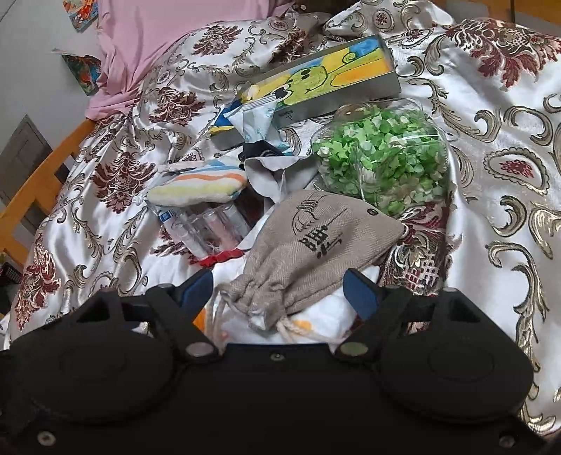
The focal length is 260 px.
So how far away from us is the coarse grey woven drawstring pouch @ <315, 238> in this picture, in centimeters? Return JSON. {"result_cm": 16.9}
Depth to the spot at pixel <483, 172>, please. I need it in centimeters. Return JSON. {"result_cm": 20.4}
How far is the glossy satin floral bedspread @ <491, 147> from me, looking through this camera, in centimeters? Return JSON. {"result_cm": 21.8}
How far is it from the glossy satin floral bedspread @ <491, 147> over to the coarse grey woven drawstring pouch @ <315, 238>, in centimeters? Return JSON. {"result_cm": 24.2}
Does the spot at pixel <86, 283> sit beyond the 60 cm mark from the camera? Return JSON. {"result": false}
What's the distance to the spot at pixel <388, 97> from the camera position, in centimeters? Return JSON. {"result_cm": 32.7}
